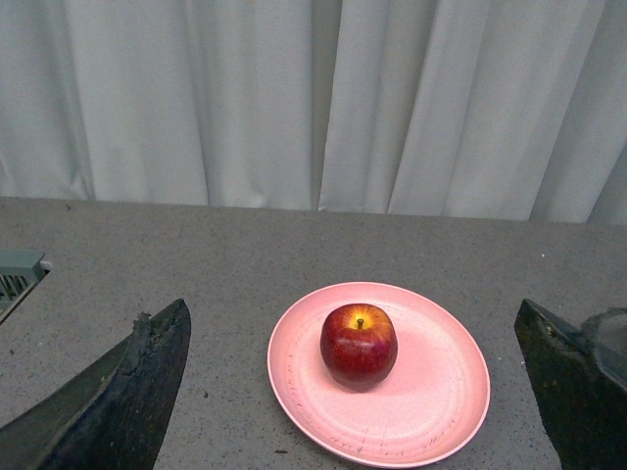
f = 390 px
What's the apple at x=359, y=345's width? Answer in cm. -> 7.3
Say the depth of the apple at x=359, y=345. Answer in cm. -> 36.3
